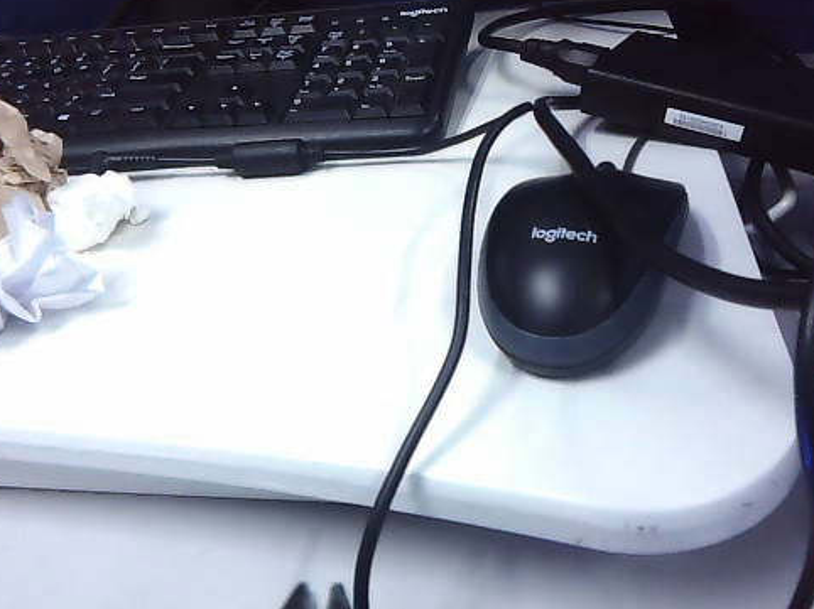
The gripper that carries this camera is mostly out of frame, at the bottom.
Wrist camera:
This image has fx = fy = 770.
forward reach from the jaw tips to the power adapter seen at (752, 97): 26.8 cm
hand lateral shift for the black mouse seen at (583, 265): right by 6.3 cm
the power adapter seen at (752, 97) lateral side vs the fingertips: right
